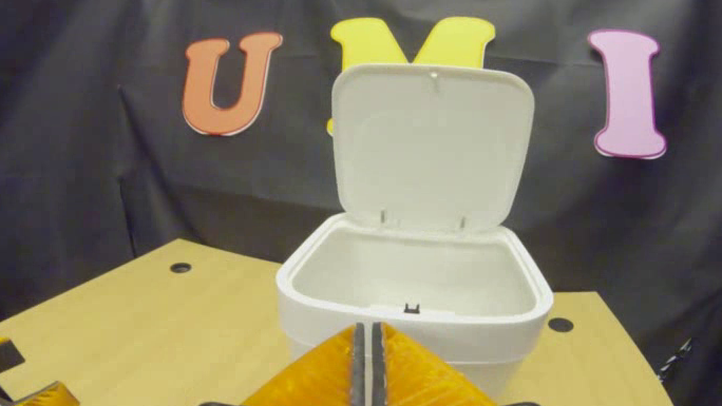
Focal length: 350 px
Prompt: Can you measure the open bin at pixel (413, 295) to the lid at pixel (431, 142), in centimeters?
Response: 20.5 cm

Prompt: Find out if the lid at pixel (431, 142) is farther than 60 cm from the camera
Response: nope

Prompt: Let me know the depth of the point at (203, 52). Report lengths in centimeters.
Response: 76.4 cm

Prompt: What is the distance between the camera and the open bin at pixel (413, 295), in centimeters?
Response: 39.0 cm

Prompt: Depth of the point at (627, 176) from the viewer, in centimeters?
Response: 52.2 cm

Prompt: How far from the camera would you say the point at (394, 35) is, in centimeters?
Response: 62.8 cm

